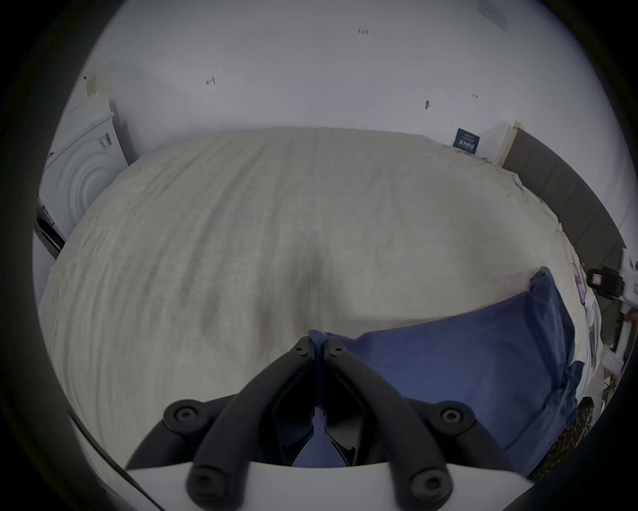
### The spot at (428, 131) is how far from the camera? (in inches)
27.3 inches

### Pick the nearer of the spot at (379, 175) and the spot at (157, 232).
the spot at (157, 232)

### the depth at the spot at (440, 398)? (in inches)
5.2 inches

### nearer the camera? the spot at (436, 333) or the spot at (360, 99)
the spot at (436, 333)

